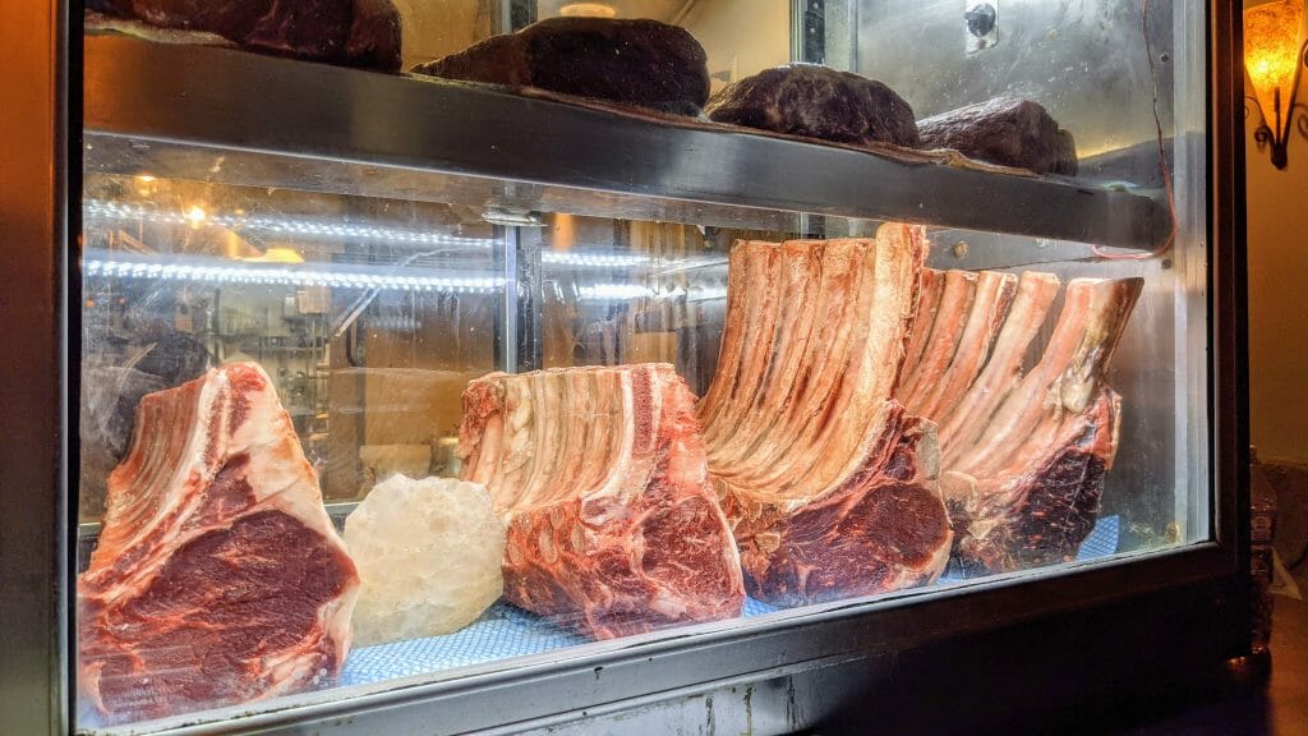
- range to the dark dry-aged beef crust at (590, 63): 114 centimeters.
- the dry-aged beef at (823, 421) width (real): 30 centimeters.
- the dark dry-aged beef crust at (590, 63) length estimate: 33 centimeters.
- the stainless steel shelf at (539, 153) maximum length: 109 centimeters.
